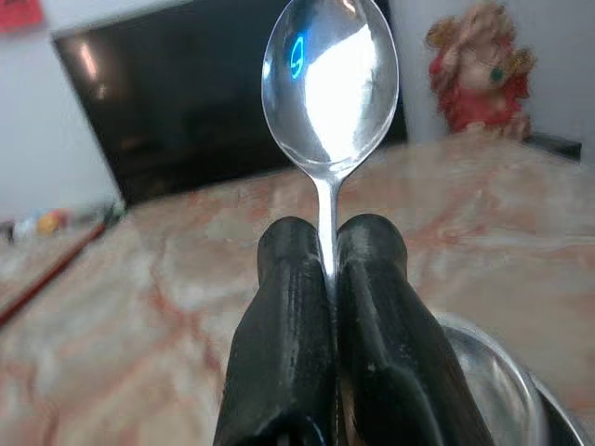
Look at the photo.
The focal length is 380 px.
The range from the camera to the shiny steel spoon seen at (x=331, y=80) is 0.114 meters.
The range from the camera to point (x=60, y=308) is 0.532 meters.
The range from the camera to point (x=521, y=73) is 1.162 meters.
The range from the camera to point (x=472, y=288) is 0.357 meters.
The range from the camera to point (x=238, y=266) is 0.513 meters.
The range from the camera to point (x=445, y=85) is 1.188 meters.
